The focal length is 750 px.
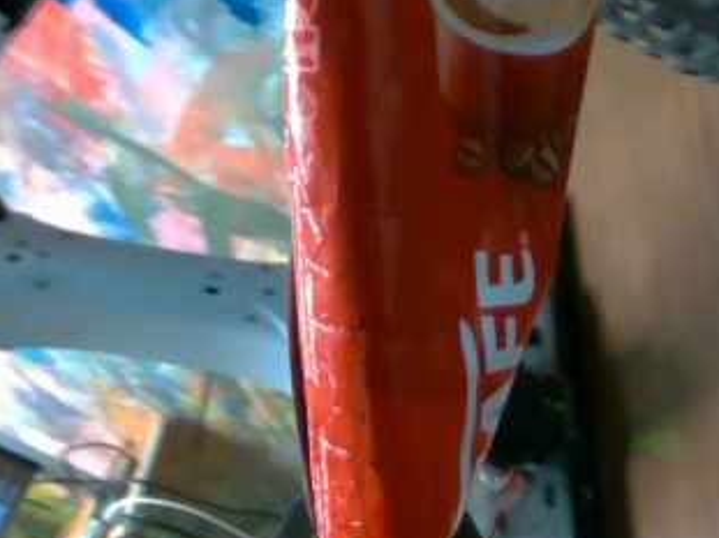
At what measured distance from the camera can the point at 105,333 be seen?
1.253ft

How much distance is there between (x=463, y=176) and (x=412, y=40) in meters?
0.013

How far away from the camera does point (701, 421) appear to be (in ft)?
1.241

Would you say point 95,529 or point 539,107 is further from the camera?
point 95,529

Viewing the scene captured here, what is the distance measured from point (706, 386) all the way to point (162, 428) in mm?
1356

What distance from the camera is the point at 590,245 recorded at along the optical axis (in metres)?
0.531

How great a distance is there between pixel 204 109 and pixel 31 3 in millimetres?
800

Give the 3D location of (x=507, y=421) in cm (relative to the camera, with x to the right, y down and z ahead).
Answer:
(8.4, 8.6, 42.2)

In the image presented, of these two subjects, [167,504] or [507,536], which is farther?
[167,504]

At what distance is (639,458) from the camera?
1.327ft

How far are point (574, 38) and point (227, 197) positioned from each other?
1.101m

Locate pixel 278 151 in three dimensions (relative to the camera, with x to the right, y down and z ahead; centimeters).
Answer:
(-11.4, -16.7, 107.0)

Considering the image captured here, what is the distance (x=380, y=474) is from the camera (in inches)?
2.74

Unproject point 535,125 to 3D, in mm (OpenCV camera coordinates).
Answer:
(17, -14, 71)

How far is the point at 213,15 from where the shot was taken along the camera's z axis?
0.926m

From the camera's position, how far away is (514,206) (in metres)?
0.072

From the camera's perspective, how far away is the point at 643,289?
1.513 feet

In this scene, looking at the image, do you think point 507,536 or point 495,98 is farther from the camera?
point 507,536

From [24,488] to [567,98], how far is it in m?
1.553

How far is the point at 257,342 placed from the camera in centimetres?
38.6

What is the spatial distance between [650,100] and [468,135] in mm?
529

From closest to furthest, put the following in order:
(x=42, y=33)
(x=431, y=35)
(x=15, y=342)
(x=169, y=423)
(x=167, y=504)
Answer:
1. (x=431, y=35)
2. (x=15, y=342)
3. (x=42, y=33)
4. (x=167, y=504)
5. (x=169, y=423)

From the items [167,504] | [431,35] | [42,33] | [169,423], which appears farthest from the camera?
[169,423]
